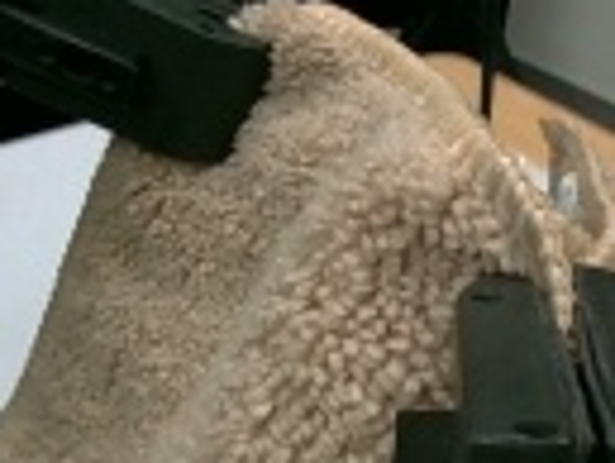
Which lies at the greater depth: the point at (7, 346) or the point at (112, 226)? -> point at (7, 346)
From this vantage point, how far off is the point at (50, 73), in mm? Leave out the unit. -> 174
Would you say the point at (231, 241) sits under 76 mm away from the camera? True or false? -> false
